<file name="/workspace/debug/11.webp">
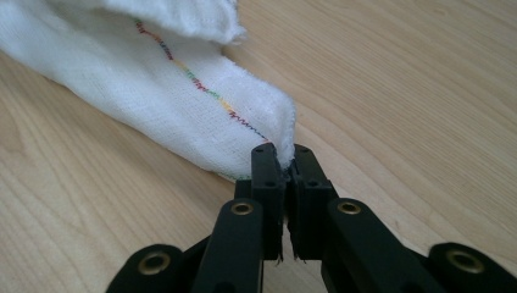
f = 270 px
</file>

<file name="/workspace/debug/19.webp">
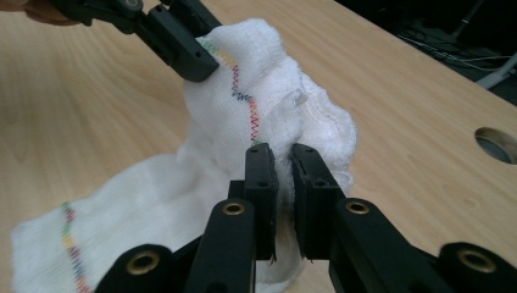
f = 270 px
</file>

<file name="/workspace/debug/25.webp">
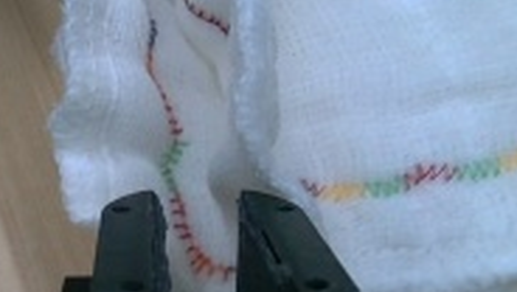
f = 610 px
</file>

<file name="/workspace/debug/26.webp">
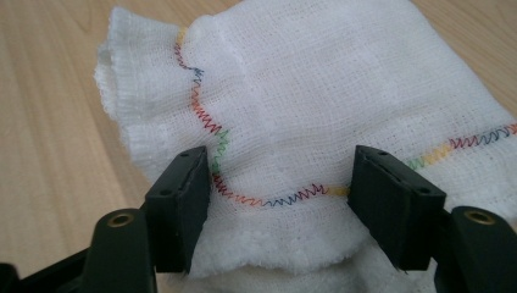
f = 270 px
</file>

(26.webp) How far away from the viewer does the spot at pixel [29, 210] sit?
0.109 metres.

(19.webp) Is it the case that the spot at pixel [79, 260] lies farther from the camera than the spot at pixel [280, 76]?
Yes.

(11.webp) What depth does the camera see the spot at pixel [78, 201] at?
0.118 metres.

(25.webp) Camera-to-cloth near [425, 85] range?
0.157 metres.

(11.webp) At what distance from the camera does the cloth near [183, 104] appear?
0.117 metres.

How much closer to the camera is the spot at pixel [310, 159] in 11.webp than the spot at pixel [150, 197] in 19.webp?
0.110 metres.

